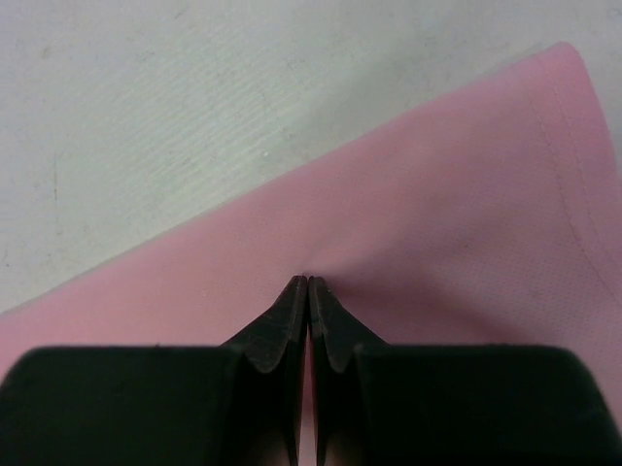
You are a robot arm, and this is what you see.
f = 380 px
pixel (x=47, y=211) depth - 6.9 in.
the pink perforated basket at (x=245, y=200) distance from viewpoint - Not in view.
